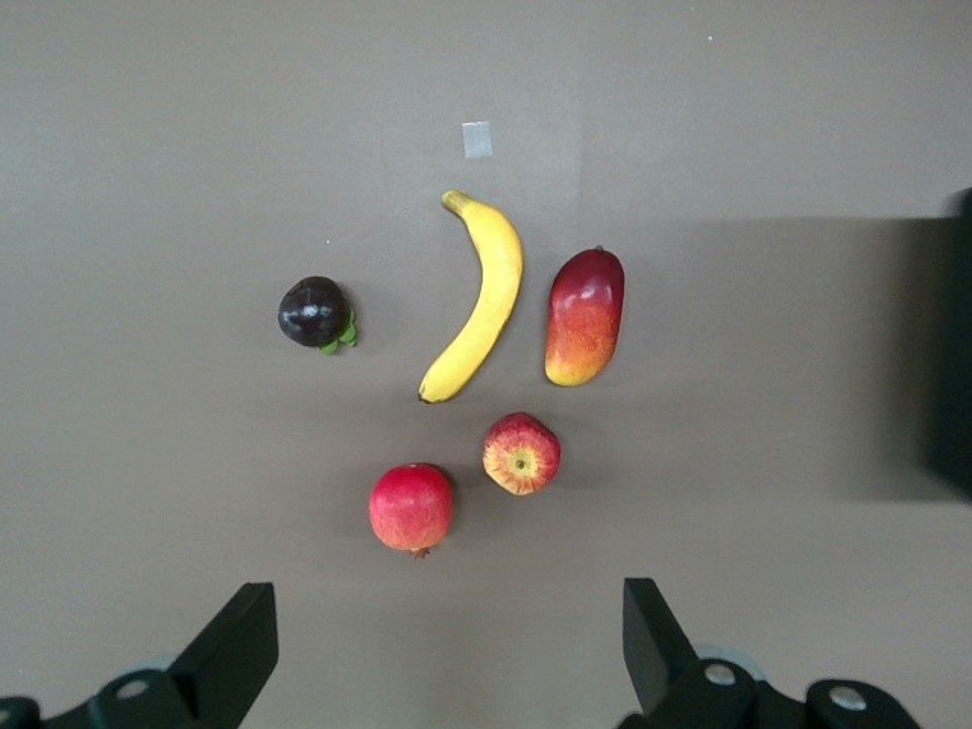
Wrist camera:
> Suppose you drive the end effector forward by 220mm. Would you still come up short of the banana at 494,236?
Yep.
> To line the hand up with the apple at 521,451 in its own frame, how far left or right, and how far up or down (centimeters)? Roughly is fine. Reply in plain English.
The in-plane displacement from the gripper axis to the apple at 521,451 amounts to 4cm right and 4cm down.
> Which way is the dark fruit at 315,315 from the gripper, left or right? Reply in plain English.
For alignment with the dark fruit at 315,315, the direction of travel is left.
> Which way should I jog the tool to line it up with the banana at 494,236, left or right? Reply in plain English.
To reach the banana at 494,236, the hand has to go right.
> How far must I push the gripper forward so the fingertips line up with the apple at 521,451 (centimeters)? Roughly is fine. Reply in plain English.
The forward offset of the apple at 521,451 from the gripper's fingertips along the gripper's pointing direction is 34cm.
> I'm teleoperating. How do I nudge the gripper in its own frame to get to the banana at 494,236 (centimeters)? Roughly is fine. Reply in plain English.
In the end effector's frame, the offset from the fingertips to the banana at 494,236 is 1cm right, 15cm up and 36cm forward.
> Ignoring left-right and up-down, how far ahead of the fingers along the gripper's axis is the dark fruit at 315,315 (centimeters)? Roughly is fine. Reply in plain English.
The axial distance from the jaws to the dark fruit at 315,315 is 35cm.
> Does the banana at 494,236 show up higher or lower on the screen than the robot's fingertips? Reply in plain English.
The banana at 494,236 is higher in the image.
